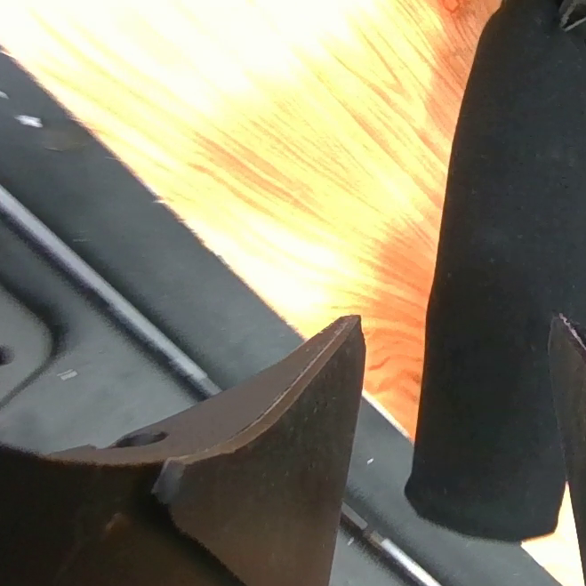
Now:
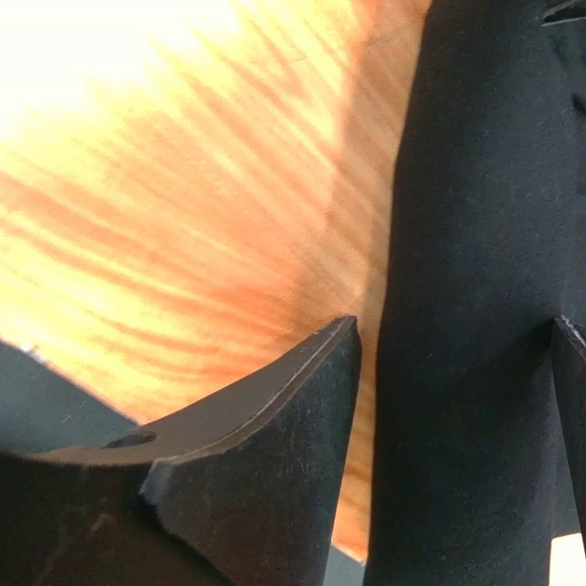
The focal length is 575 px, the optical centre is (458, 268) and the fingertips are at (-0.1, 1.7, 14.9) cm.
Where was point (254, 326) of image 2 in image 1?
[360, 259]
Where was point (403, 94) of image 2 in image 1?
[462, 91]
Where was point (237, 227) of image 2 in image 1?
[352, 185]
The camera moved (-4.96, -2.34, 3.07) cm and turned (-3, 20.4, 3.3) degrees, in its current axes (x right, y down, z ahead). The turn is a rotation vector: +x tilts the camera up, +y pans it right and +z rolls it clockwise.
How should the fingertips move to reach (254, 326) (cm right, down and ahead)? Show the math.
Same point in image 1: (360, 259)
Lens distortion: small
Corrected for the turn = (360, 259) rotated by (3, -20.4, -3.3) degrees = (123, 238)
Shift in x = 123 - 254 = -131 px
Pixels from centre = 123 - 458 = -335 px
Depth = (focal length · move right - pixels from centre · move ahead) / shift = (575 · (-4.96) - (-335) · 3.07) / (-131) = (-2852 - (-1028.45)) / (-131) = -1823.55 / (-131) = 13.9 cm
Right of the camera = (x - centre x) · depth / focal length = (254 - 458) · 13.9 / 575 = -4.9 cm
Down from the camera = (y - centre y) · depth / focal length = (326 - 268) · 13.9 / 575 = 1.4 cm
Offset = (right, down, depth) - fingertips = (-4.9, 1.4, 13.9) - (-0.1, 1.7, 14.9) = (-4.8, -0.3, -1.0) cm
Between the fingers? maybe
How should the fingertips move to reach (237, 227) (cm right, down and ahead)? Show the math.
Same point in image 1: (352, 185)
Lens distortion: small
Corrected for the turn = (352, 185) rotated by (3, -20.4, -3.3) degrees = (106, 153)
Shift in x = 106 - 237 = -131 px
Pixels from centre = 106 - 458 = -352 px
Depth = (focal length · move right - pixels from centre · move ahead) / shift = (575 · (-4.96) - (-352) · 3.07) / (-131) = (-2852 - (-1080.64)) / (-131) = -1771.36 / (-131) = 13.5 cm
Right of the camera = (x - centre x) · depth / focal length = (237 - 458) · 13.5 / 575 = -5.2 cm
Down from the camera = (y - centre y) · depth / focal length = (227 - 268) · 13.5 / 575 = -1.0 cm
Offset = (right, down, depth) - fingertips = (-5.2, -1.0, 13.5) - (-0.1, 1.7, 14.9) = (-5.1, -2.7, -1.4) cm
Between the fingers? no
